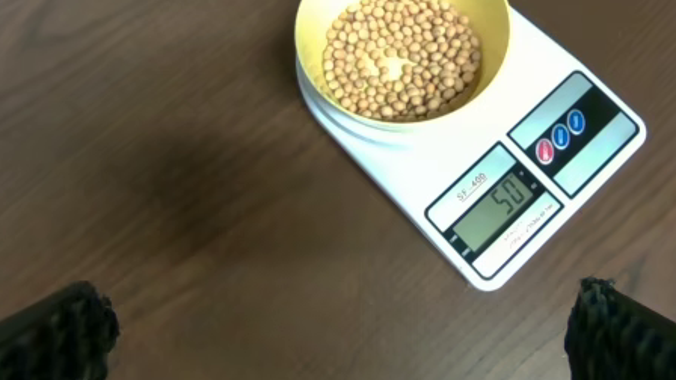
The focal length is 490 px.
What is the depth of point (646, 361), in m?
0.076
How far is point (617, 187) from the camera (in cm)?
31.0
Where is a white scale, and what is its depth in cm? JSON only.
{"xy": [489, 181], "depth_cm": 30.0}
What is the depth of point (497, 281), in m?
0.284
